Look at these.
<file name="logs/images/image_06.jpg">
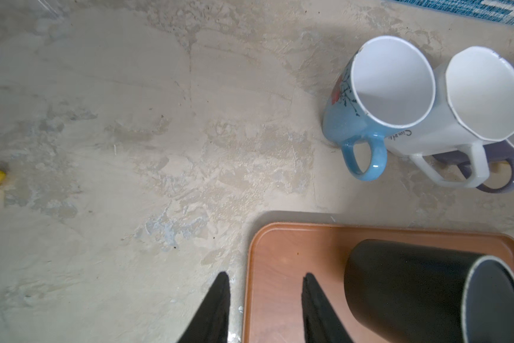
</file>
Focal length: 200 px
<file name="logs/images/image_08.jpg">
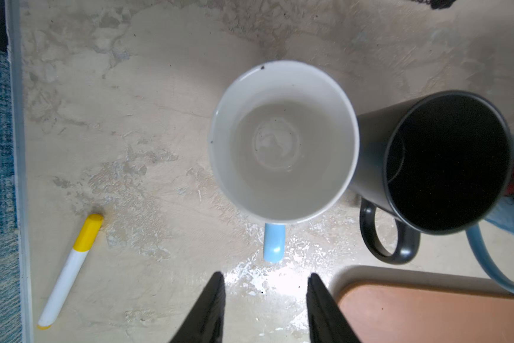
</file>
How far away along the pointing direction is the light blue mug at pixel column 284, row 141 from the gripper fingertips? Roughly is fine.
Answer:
133 millimetres
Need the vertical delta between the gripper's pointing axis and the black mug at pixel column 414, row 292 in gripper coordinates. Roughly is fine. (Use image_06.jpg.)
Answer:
53 millimetres down
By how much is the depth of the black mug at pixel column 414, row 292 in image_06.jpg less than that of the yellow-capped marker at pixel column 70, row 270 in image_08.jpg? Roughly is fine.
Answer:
67 millimetres
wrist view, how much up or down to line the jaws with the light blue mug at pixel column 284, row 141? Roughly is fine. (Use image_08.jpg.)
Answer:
22 millimetres up
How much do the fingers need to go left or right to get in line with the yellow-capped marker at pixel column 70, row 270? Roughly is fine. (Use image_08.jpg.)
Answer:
215 millimetres left
